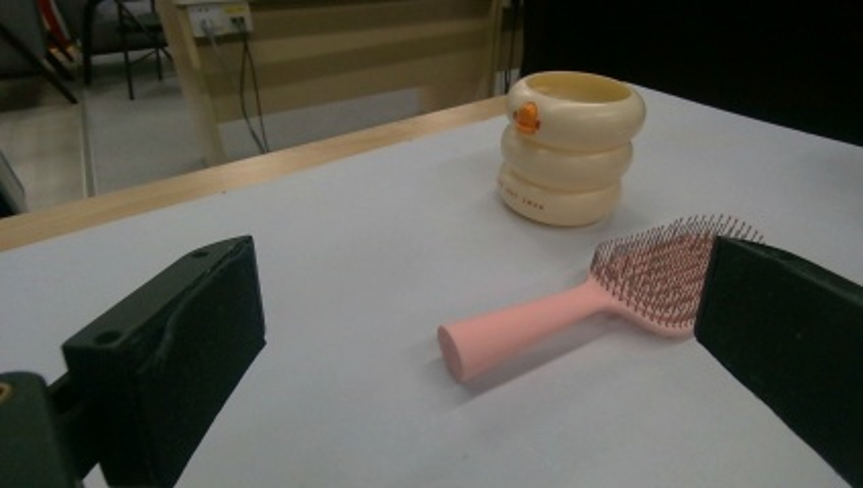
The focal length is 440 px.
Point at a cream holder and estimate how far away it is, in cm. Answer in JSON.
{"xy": [570, 149], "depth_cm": 31.4}
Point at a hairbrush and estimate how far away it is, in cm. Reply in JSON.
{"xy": [599, 299], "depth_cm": 25.8}
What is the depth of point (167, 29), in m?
1.446
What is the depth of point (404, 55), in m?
1.684
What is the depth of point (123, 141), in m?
2.169
